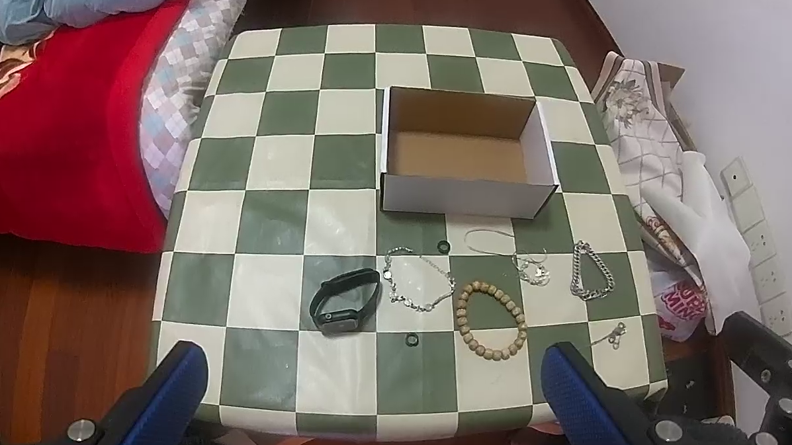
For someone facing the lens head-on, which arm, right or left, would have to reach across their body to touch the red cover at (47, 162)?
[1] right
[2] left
[2] left
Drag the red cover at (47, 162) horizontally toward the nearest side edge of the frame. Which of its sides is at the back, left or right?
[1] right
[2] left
[1] right
